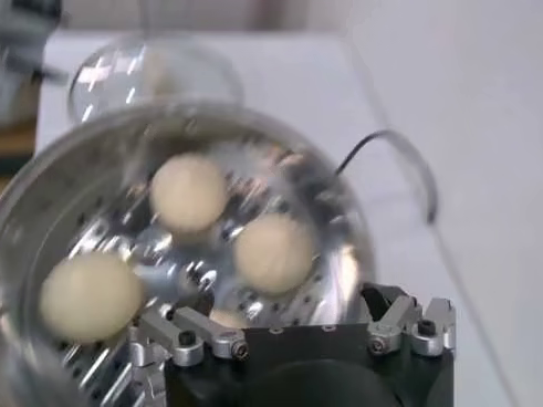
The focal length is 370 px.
Along the viewing direction, how far away is the spot at pixel x=85, y=350? Round it. Tell me briefly. -> Somewhere near 29 cm.
Could you estimate how far the spot at pixel x=149, y=295 is from the camera? Round it. Tell me briefly. -> 32 cm.
How far is the spot at pixel x=149, y=20 from where the picture was taken? Round it. Tell me briefly. -> Maybe 98 cm.
Relative to the camera, is the spot at pixel x=157, y=212 nearer than the spot at pixel x=117, y=273? -> no
From this vantage point, how far off is the spot at pixel x=20, y=154? Round it. Tell me briefly. -> 140 cm.
From the camera, how far is the spot at pixel x=532, y=341? Round it. Tell me briefly. -> Depth: 44 cm.
